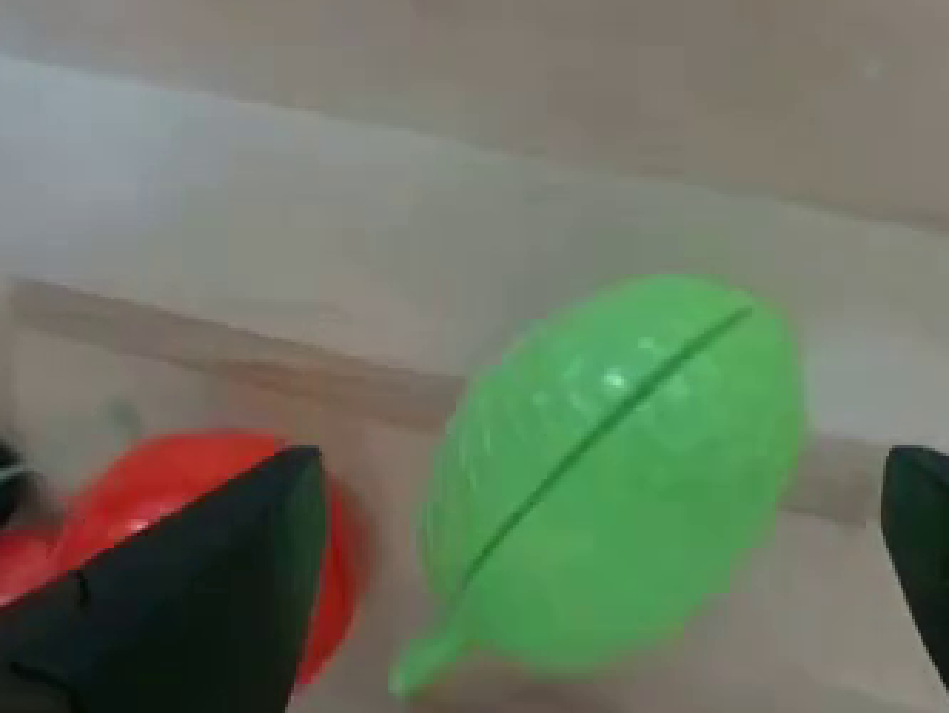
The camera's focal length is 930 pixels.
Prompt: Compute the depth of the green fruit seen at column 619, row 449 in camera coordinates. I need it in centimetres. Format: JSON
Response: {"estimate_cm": 12.5}

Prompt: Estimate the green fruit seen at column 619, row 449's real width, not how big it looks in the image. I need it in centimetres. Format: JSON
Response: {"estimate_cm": 5.1}

